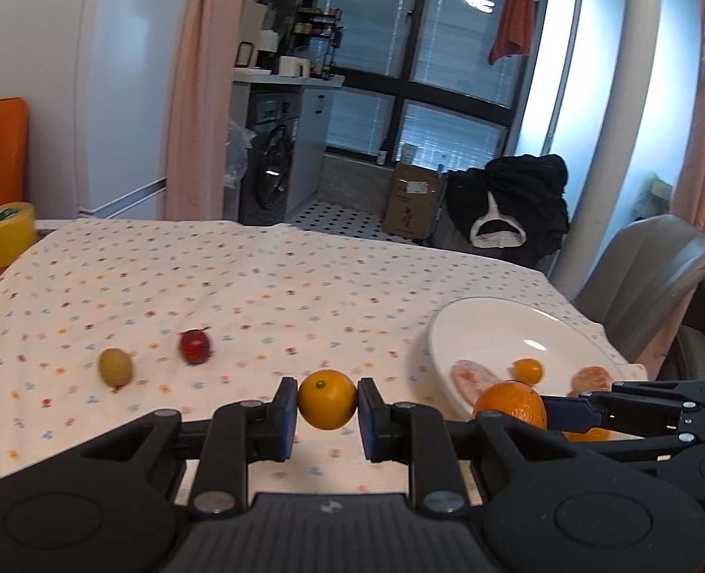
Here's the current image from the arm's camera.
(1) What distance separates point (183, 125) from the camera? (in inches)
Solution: 40 in
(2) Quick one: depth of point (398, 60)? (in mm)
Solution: 2424 mm
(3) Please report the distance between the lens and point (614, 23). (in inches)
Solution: 39 in
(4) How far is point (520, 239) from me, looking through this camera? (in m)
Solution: 1.15 m
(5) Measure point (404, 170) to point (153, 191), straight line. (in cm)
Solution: 179 cm
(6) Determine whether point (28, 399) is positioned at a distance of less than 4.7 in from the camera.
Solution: No
